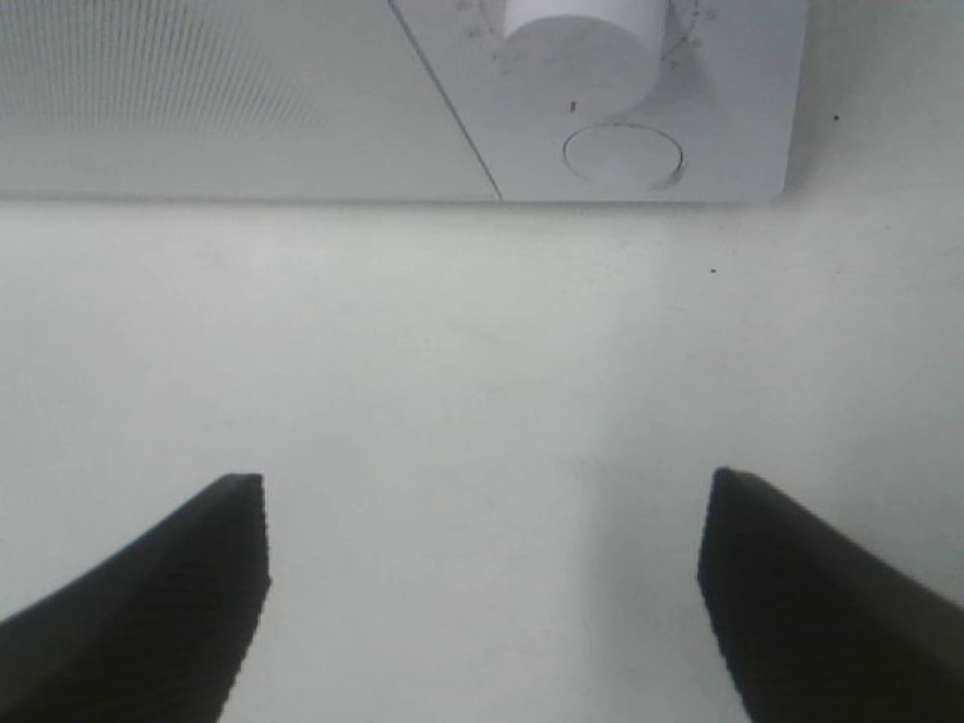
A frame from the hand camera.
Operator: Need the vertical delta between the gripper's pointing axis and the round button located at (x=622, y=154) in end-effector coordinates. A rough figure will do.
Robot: 4cm up.
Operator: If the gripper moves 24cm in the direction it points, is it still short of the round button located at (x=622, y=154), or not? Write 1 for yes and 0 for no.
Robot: 0
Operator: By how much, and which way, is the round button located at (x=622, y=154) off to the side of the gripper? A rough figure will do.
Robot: 5cm right.
